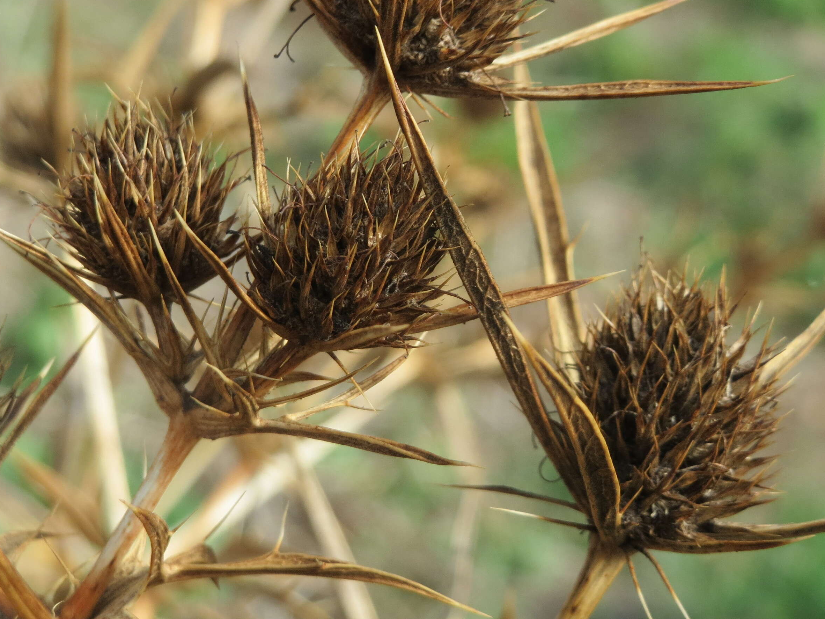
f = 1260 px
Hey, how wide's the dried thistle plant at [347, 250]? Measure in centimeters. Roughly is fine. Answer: 1
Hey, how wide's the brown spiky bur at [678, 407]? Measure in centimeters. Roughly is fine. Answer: 1
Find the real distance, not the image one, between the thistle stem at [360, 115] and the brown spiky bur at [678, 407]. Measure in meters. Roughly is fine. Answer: 0.03
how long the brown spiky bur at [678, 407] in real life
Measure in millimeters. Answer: 18
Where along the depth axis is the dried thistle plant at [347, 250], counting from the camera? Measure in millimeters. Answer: 69
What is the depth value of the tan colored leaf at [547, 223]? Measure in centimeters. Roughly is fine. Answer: 8
